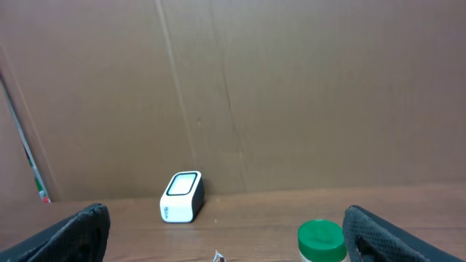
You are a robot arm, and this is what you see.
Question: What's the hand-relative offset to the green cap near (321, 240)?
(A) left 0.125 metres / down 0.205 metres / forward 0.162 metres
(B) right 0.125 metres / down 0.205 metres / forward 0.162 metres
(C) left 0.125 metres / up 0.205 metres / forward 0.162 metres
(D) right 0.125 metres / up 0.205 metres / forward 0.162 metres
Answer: (B) right 0.125 metres / down 0.205 metres / forward 0.162 metres

